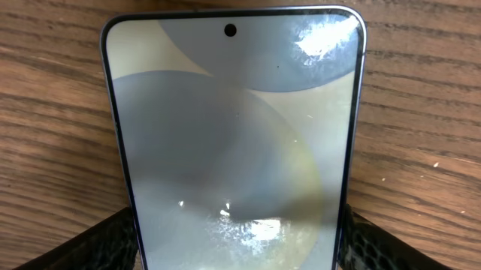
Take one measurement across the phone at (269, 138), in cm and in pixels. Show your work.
Real size ≈ 7.4 cm
Endpoints: (118, 141), (353, 137)
Apparent size = √((353 − 118)² + (141 − 137)²) = 235 px
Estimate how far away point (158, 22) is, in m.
0.06
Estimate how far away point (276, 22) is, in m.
0.06
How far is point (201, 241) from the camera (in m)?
0.09
